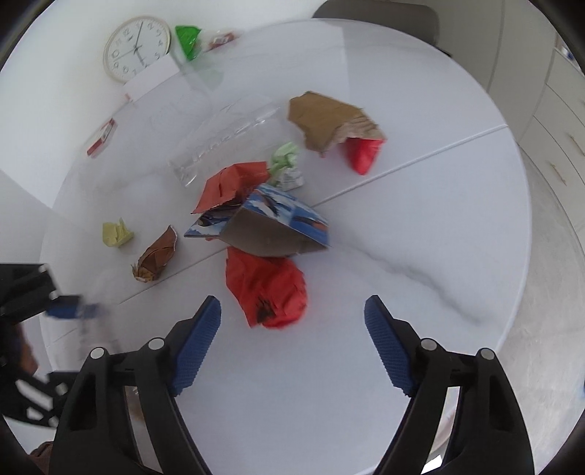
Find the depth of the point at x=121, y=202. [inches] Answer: About 11.3 inches.
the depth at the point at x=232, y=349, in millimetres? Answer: About 166 millimetres.
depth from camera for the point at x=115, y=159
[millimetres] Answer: About 367 millimetres.
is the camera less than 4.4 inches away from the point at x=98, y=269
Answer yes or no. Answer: No.
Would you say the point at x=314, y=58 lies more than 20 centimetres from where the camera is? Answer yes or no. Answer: Yes.
